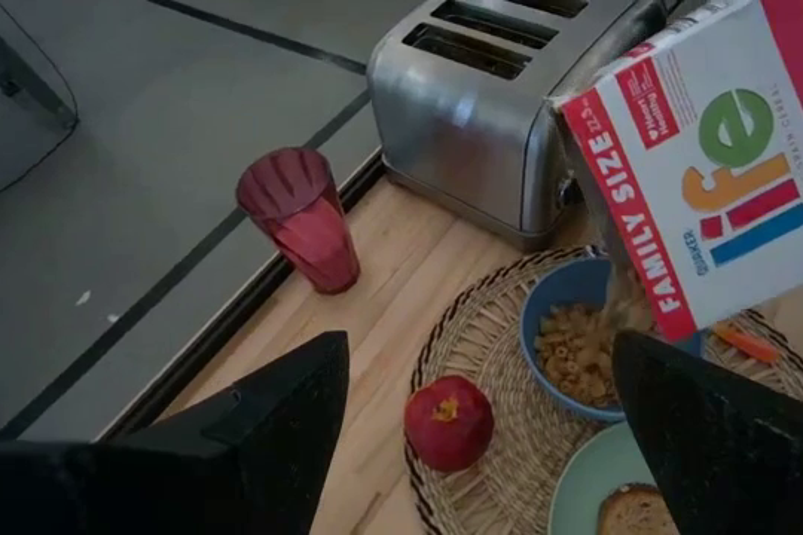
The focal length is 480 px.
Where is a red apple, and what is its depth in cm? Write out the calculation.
Pixel: (448, 413)
Endpoints: (427, 385), (473, 463)
Apparent size = sqrt((473 - 427)**2 + (463 - 385)**2) = 91 px
Real size ~ 7.0 cm
Distance = focal length * real size / apparent size = 480 * 7.0 / 91 = 36.9 cm
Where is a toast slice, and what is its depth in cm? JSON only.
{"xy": [632, 511], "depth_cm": 38.0}
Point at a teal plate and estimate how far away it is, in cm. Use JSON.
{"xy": [607, 465], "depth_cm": 40.0}
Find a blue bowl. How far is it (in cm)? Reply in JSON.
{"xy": [573, 284], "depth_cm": 45.3}
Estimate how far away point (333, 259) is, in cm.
49.9
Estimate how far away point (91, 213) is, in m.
2.002
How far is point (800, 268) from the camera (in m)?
0.323
